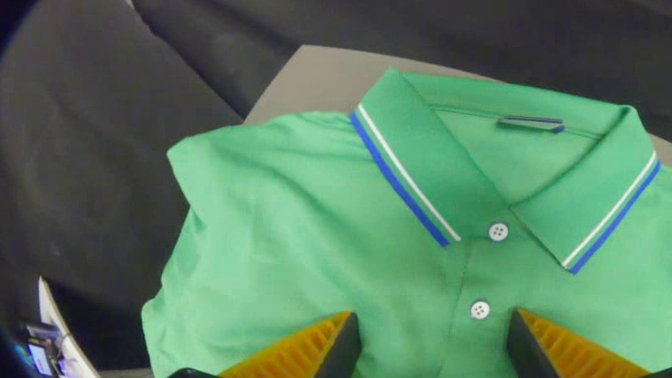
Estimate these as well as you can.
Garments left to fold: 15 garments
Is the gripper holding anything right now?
No, its jaws are open and nothing is gripped between them.

Of the two, point (471, 265) and point (598, 33), which one is farther back? Format: JSON
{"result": "point (598, 33)"}

Find the depth of point (461, 222). Give it in mm. Format: JSON
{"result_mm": 134}

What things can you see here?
Green polo shirt, grey board-like surface, black material, gripper jaws, a partly visible white object

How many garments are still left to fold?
There are 15 garments left to fold.

Please report the distance between the lens and the folded green polo shirt @ (352, 233). Give it in mm. Format: JSON
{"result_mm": 150}

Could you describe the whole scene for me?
A green polo shirt with white and blue stripes along its collar lies on a flat grey surface, with dark black material around it. Two gripper jaws with yellow-orange ridged pads reach in from the bottom. A white object with a small lit-up patch near it is partly visible at the lower left.

Find the distance between the folded green polo shirt @ (352, 233) and point (592, 80). Give it in mm. Format: JSON
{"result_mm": 646}

